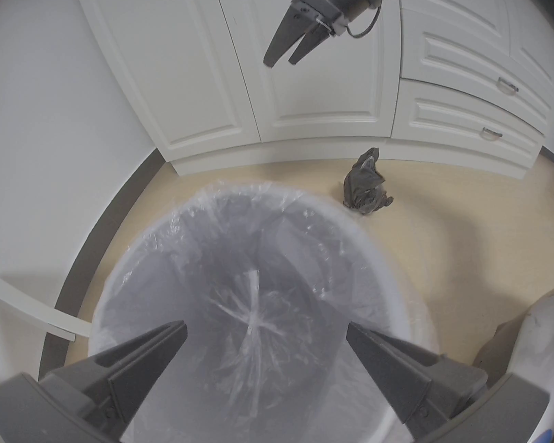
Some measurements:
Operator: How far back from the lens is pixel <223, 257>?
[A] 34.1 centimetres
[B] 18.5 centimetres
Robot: B
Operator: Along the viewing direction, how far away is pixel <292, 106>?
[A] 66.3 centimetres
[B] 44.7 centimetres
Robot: B
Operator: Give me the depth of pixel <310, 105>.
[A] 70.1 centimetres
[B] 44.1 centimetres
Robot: B
